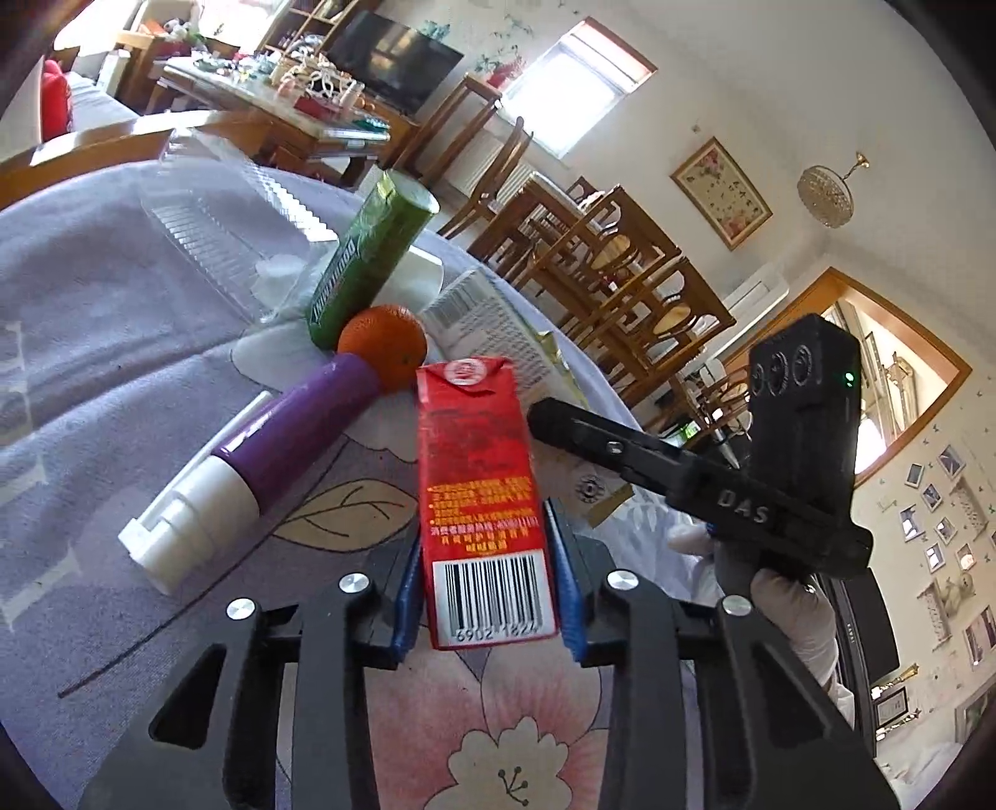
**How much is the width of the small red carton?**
Approx. 0.031 metres

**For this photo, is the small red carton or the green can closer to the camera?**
The small red carton

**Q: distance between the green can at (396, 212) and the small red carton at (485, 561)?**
Approx. 0.127 metres

